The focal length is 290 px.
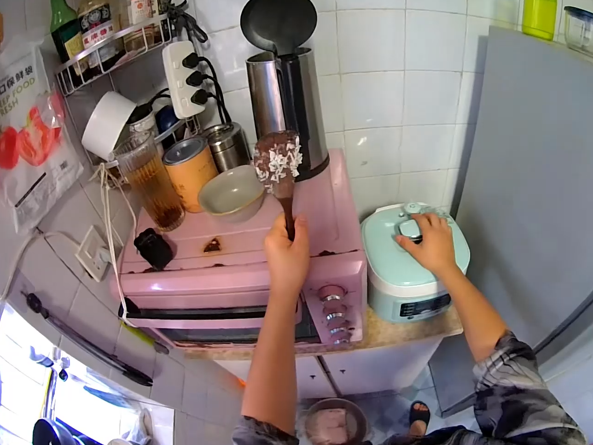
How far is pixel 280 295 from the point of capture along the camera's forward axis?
37.3 centimetres

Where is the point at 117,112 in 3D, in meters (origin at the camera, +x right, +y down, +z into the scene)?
(-0.389, -0.217, 0.475)

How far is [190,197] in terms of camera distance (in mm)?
545

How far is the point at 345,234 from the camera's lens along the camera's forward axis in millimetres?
460

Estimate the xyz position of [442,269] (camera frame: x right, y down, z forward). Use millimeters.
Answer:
(263, 88, 464)

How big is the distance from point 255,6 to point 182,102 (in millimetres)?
250

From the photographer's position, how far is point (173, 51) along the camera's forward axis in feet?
1.526

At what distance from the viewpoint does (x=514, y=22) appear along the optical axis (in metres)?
0.395

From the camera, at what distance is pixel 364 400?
3.780ft

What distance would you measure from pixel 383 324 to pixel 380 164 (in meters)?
0.426

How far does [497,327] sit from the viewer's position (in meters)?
0.334

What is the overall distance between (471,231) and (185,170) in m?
0.746

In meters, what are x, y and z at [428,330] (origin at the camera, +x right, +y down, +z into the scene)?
(0.317, 0.276, 0.614)

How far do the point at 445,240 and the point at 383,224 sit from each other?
15.6 cm

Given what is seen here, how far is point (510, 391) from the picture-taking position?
0.222 metres

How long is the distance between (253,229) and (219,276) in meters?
0.106

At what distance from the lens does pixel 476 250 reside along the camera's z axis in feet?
2.236
